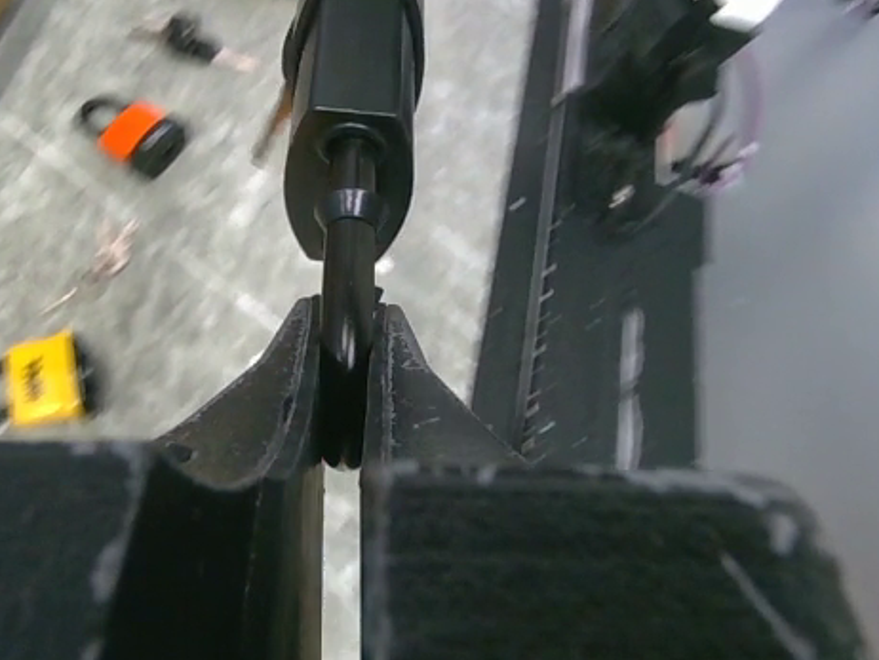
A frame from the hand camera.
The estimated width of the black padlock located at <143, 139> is 1.8 inches.
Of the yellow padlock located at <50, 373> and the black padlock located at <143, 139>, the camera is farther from the black padlock.
